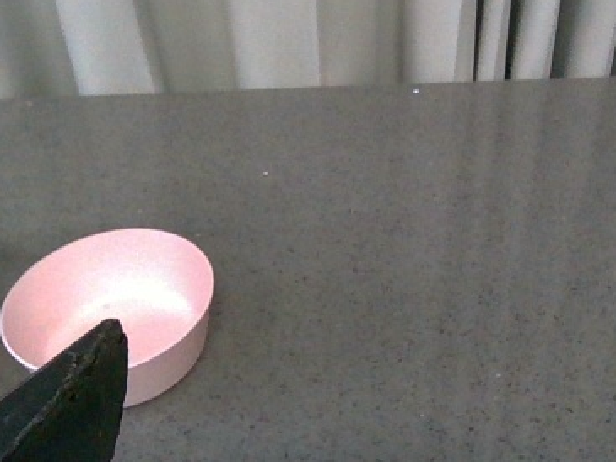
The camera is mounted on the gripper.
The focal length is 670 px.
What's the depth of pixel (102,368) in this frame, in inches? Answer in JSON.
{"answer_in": 3.7}
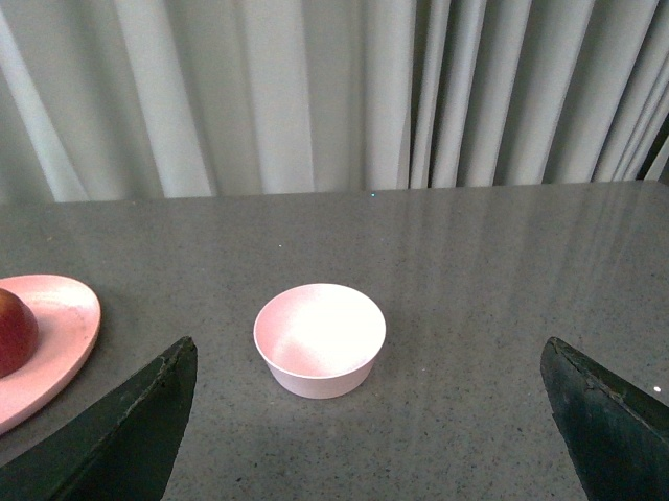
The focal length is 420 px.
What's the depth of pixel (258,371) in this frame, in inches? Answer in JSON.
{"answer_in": 15.5}
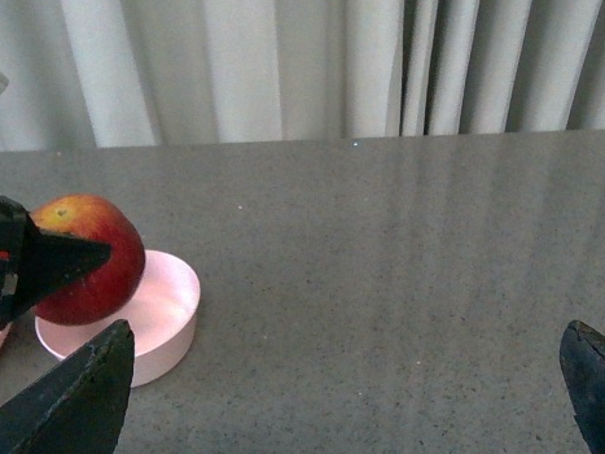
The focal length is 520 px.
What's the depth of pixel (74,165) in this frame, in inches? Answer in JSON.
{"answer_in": 26.4}
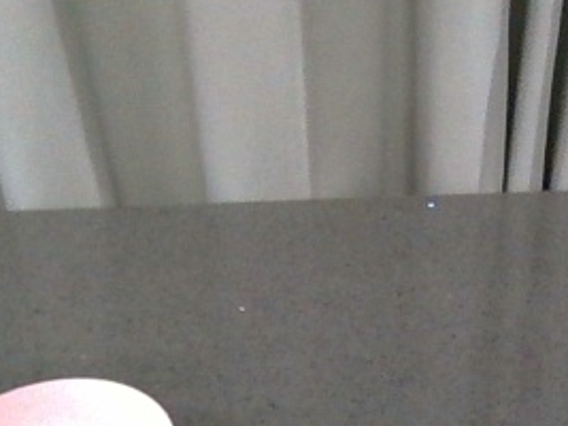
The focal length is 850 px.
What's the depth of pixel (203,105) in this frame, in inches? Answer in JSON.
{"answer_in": 27.7}
